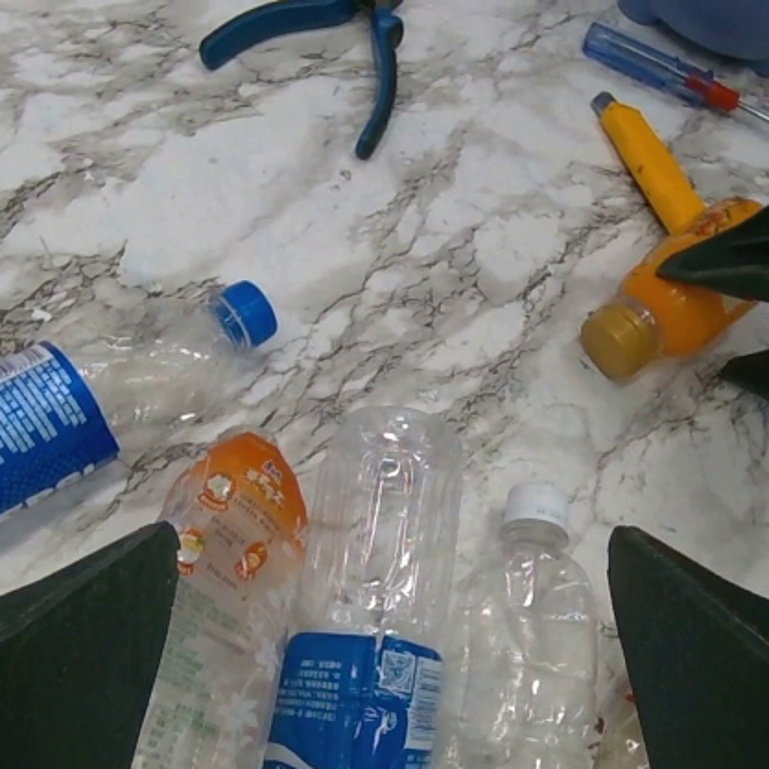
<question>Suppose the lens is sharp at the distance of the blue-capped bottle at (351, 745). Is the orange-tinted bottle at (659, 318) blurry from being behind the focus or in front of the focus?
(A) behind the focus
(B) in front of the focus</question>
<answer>(A) behind the focus</answer>
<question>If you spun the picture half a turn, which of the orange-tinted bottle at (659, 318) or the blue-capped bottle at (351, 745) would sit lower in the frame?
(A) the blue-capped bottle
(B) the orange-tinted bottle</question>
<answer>(B) the orange-tinted bottle</answer>
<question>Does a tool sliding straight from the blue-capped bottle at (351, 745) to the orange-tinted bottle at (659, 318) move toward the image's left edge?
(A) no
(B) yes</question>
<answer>(A) no</answer>
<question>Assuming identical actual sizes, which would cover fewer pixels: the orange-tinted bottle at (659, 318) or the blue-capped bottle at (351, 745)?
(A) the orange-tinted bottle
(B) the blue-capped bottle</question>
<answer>(A) the orange-tinted bottle</answer>
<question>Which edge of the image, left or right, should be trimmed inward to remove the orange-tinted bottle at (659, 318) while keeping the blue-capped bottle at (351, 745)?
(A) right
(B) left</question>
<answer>(A) right</answer>
